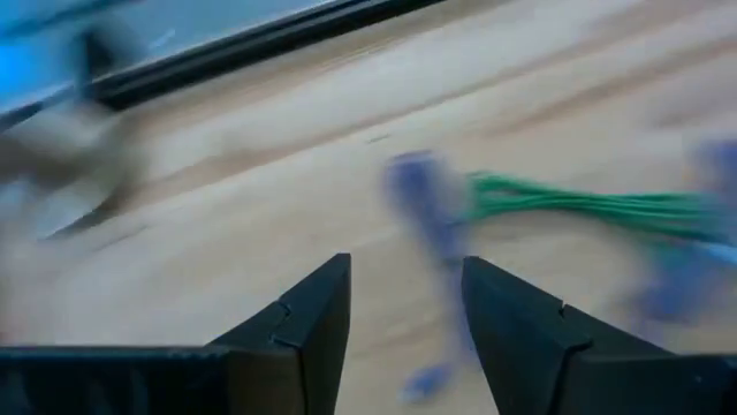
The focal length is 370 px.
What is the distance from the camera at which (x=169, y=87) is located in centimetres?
32.4

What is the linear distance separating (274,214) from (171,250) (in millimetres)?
83

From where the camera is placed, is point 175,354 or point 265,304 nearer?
point 175,354

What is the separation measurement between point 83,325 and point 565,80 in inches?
16.69

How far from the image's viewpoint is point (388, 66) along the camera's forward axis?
32.6 cm

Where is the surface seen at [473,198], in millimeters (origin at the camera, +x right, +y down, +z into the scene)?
(78, -9, 281)

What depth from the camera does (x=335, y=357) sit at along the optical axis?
0.277 ft

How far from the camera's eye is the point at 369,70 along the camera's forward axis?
0.325 m

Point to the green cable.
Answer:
[587, 208]

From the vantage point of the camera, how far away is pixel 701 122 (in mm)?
296

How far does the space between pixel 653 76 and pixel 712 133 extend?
0.064 m

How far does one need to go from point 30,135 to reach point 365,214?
0.243 metres

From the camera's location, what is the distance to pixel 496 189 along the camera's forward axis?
28.0cm

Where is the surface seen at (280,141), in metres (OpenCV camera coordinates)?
(-0.075, -0.057, 0.308)

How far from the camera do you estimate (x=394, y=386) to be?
9.62 inches

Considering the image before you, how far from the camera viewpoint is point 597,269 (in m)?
0.263

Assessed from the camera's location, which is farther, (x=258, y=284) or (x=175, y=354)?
(x=258, y=284)

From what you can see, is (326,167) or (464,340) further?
(326,167)
